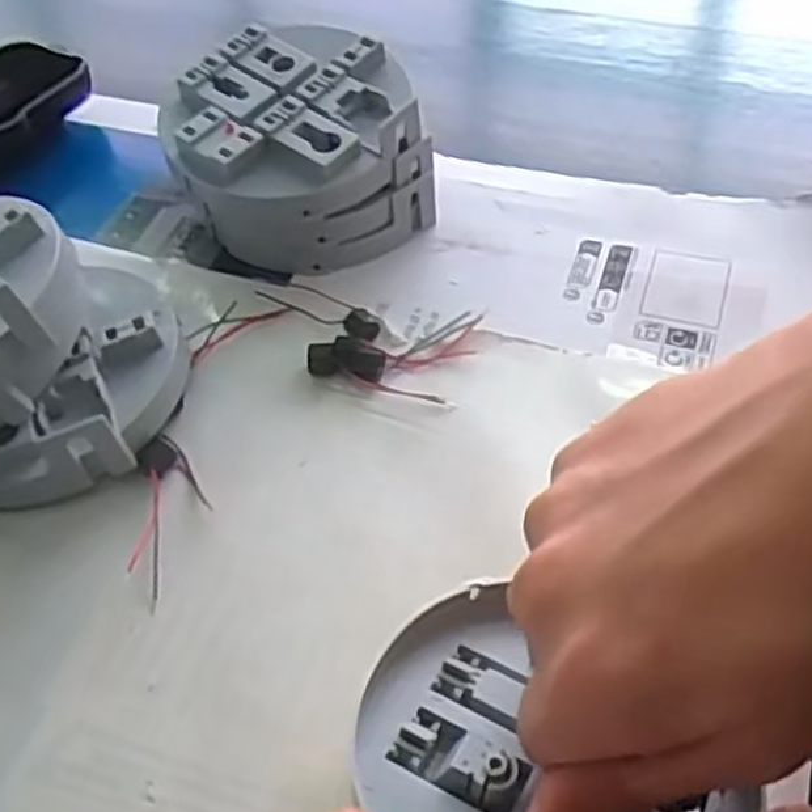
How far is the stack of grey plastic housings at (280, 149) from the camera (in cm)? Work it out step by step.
Opposite edges: (162, 149), (432, 149)
True size ≈ 11.4 cm
Size in pixels = 432 - 162 = 270 px
Focal length ≈ 990 px
Distance from the camera = focal length * true size / size in pixels = 990 * 11.4 / 270 = 41.8 cm
